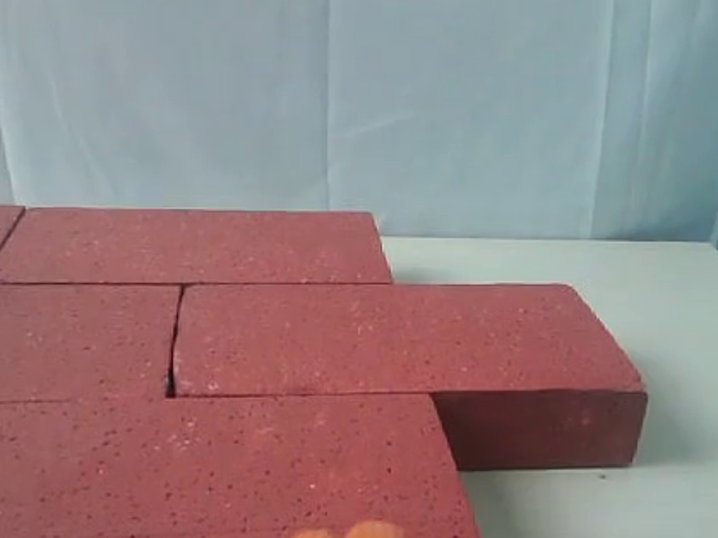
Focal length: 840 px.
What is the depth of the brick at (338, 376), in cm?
41.9
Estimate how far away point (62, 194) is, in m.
0.690
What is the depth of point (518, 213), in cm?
71.3
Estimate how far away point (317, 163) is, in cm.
68.7
